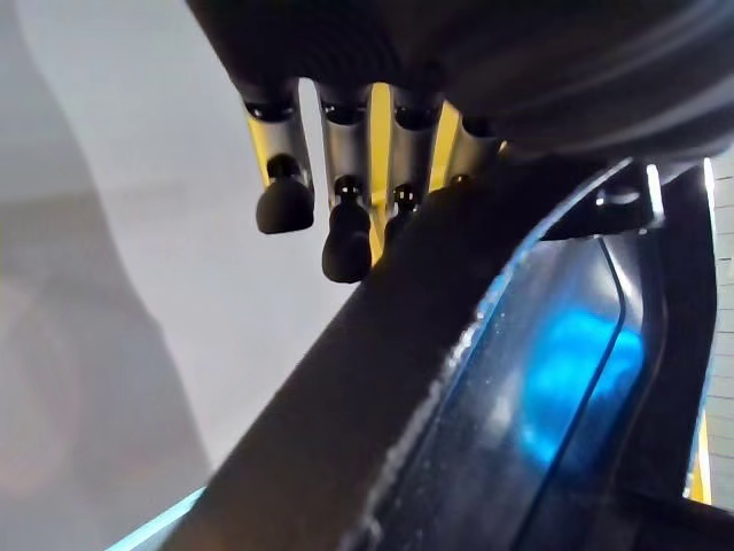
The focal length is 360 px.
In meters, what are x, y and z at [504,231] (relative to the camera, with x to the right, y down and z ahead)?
(0.025, -0.012, 0.069)

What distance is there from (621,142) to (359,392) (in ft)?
0.232

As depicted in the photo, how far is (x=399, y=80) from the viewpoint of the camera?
58mm

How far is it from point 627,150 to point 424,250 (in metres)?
0.047

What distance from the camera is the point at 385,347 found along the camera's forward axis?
66mm

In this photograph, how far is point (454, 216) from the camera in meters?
0.077

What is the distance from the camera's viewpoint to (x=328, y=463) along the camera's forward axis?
2.21 inches

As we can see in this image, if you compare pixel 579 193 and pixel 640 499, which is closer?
pixel 579 193

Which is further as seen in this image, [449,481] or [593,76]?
[449,481]

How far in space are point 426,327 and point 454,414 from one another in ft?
0.348

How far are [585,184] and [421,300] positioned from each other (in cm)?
4.6

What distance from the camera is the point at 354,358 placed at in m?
0.066

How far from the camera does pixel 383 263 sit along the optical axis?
0.079 metres

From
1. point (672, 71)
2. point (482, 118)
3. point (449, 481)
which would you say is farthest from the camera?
point (449, 481)

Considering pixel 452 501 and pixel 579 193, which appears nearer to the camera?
pixel 579 193

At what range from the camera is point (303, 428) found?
0.202ft

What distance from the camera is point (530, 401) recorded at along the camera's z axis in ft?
0.589

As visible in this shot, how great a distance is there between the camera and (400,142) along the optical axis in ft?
0.325

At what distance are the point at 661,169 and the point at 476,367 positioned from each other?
10.7 cm

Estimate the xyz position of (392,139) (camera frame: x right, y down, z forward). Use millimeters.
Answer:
(5, -44, 102)

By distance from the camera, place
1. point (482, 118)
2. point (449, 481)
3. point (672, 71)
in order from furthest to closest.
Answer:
1. point (449, 481)
2. point (482, 118)
3. point (672, 71)

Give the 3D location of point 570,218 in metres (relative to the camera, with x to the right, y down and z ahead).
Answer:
(0.055, -0.022, 0.102)

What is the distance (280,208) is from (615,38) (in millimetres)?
94
